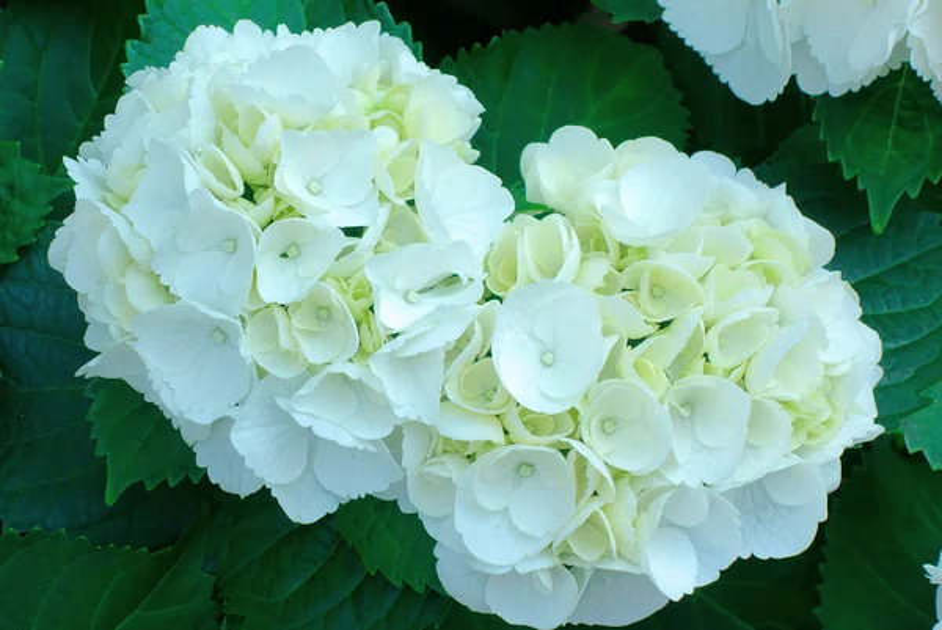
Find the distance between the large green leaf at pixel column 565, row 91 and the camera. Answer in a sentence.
The distance from the camera to the large green leaf at pixel column 565, row 91 is 0.549 m.
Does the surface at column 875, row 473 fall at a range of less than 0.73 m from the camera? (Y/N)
Y
